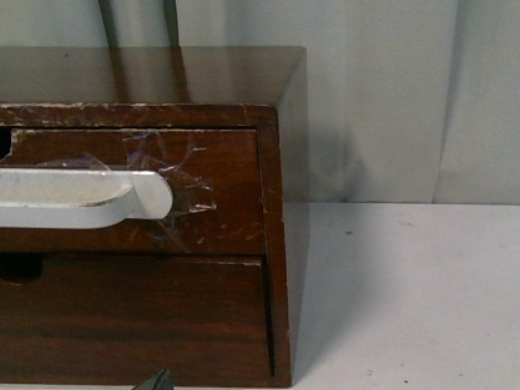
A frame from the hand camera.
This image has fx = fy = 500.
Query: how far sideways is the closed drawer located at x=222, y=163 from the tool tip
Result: 0.068 m left
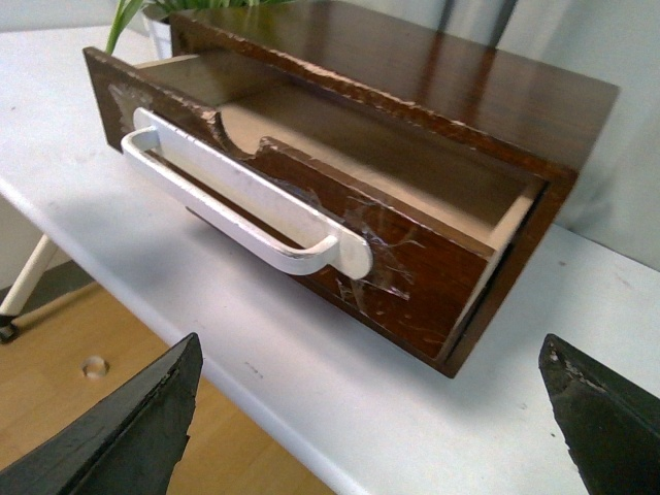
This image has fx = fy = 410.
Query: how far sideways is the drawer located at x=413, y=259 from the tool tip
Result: 0.032 m right
